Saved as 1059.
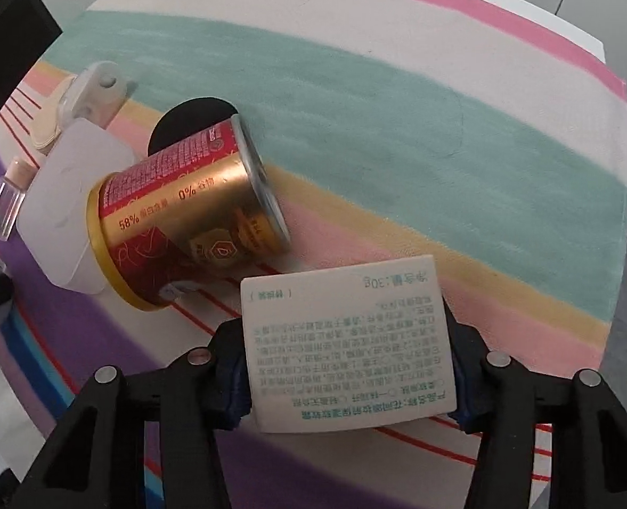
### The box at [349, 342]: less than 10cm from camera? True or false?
True

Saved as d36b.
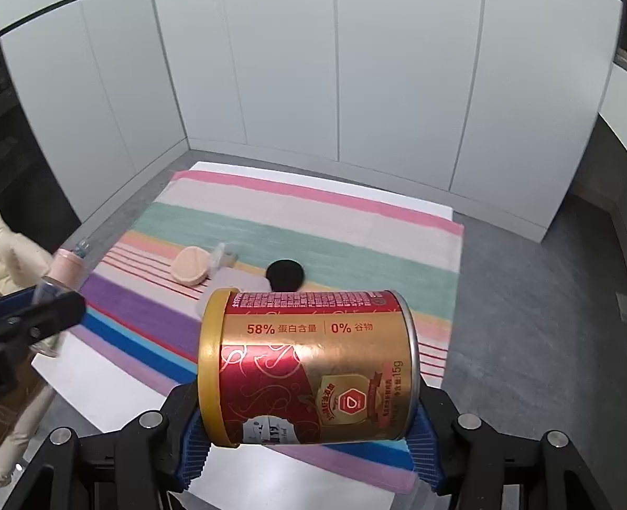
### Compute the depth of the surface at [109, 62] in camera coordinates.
100.1cm

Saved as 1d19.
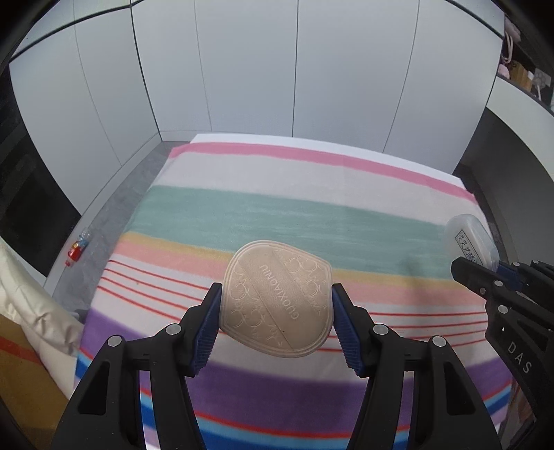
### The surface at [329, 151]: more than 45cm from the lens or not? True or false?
False

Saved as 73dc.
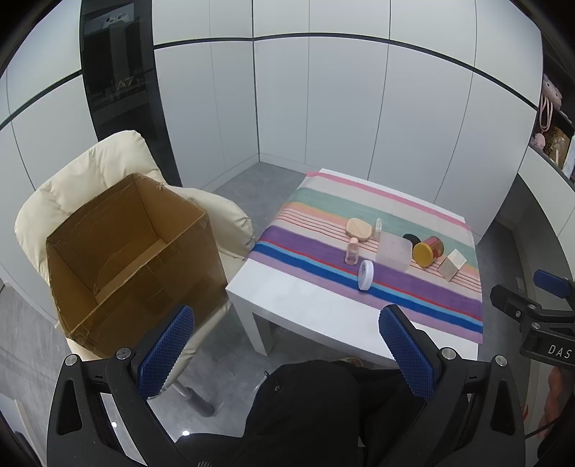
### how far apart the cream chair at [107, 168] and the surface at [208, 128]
85.6cm

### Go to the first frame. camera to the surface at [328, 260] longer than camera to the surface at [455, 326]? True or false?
True

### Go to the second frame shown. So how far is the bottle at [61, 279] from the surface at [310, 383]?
15.2cm

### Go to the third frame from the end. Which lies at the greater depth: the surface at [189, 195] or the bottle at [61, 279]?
The surface at [189, 195]

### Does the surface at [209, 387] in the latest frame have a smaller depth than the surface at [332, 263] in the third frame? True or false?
False

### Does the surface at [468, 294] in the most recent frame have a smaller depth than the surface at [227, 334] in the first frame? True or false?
False

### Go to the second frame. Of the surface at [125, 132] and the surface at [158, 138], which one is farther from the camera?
The surface at [158, 138]

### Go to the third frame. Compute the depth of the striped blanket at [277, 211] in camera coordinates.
24.2cm

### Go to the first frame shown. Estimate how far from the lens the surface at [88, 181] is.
13.3cm

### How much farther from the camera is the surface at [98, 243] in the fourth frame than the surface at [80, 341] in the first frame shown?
24.8cm

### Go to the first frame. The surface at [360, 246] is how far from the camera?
13.5cm

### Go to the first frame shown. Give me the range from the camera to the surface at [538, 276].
12.0cm

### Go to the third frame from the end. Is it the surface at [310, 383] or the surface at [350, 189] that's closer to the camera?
The surface at [310, 383]

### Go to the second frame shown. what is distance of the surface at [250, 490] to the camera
26.1cm

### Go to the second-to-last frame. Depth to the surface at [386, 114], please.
74.5cm

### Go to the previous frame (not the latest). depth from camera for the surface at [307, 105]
84.2cm

